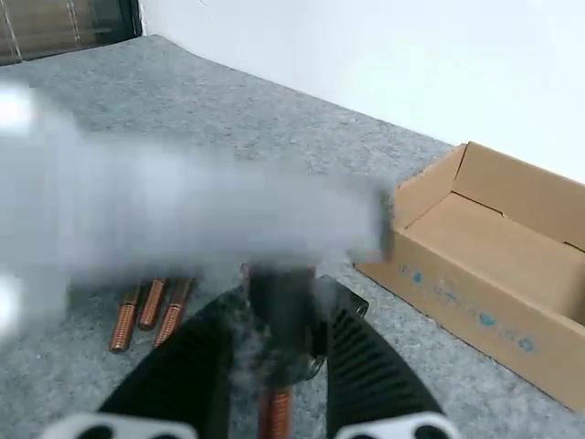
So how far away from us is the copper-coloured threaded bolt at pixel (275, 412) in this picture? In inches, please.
5 inches from the camera.
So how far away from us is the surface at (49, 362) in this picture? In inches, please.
9 inches from the camera.
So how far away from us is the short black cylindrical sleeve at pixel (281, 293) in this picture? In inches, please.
4 inches from the camera.
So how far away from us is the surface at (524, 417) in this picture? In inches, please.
8 inches from the camera.
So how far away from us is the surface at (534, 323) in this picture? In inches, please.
8 inches from the camera.
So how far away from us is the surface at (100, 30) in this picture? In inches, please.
27 inches from the camera.
